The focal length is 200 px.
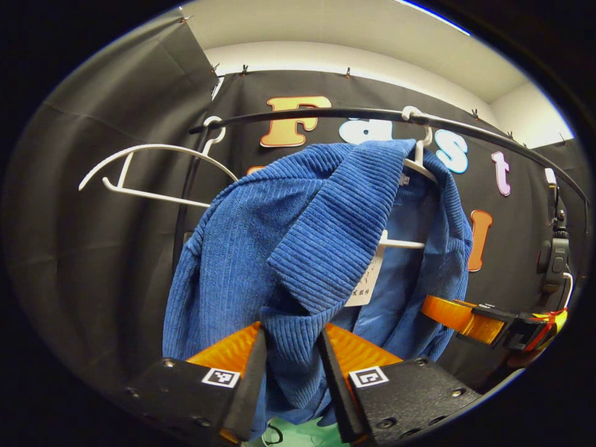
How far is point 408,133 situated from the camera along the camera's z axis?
62.6cm

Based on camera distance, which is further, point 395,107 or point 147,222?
point 395,107

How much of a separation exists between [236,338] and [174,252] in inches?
10.27

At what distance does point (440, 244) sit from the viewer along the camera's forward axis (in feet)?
0.594

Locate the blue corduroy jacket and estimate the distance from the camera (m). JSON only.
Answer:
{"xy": [296, 248], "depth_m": 0.112}

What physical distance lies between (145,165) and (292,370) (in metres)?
0.669

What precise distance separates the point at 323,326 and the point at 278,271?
5.3 centimetres

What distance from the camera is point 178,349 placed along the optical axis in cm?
11.0

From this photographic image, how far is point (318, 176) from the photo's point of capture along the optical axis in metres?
0.139

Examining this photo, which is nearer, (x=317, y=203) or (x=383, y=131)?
(x=317, y=203)

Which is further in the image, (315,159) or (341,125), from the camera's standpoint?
(341,125)

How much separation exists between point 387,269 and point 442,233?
0.081 metres

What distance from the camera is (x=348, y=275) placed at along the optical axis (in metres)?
0.111

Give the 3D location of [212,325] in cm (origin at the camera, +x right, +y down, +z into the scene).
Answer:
(-6.1, 8.2, 11.5)

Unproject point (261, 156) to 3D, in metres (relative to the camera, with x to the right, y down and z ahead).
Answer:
(-0.134, -0.282, 0.692)

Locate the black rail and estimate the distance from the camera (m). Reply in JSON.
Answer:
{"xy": [370, 115], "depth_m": 0.203}

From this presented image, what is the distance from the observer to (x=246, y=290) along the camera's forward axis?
12.4 centimetres

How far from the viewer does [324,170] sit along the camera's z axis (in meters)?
0.138

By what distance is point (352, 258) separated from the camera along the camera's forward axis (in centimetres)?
11.3
